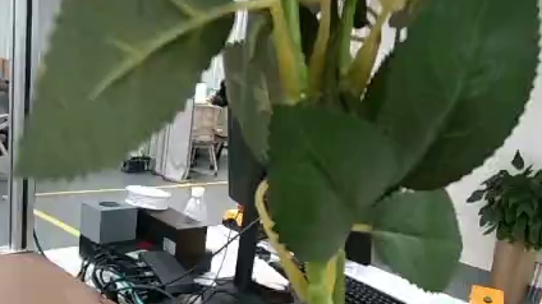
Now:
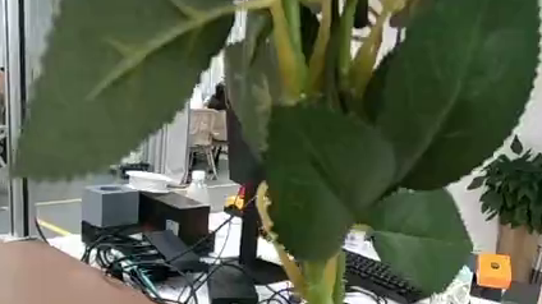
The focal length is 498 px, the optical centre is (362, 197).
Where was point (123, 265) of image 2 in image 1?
[118, 286]
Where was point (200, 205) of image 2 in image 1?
[197, 224]
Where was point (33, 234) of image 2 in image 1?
[31, 246]
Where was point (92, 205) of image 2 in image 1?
[91, 220]
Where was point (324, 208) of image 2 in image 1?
moved
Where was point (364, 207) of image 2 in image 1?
on the gripper
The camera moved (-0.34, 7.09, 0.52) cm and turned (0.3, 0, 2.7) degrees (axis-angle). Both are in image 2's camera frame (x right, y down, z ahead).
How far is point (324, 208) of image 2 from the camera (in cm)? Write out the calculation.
Same point in image 1: it moved, so can't triangulate
Depth: about 9.8 cm
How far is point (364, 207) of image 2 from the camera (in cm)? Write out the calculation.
Same point in image 1: it moves with the camera, so can't triangulate
Depth: about 10.3 cm
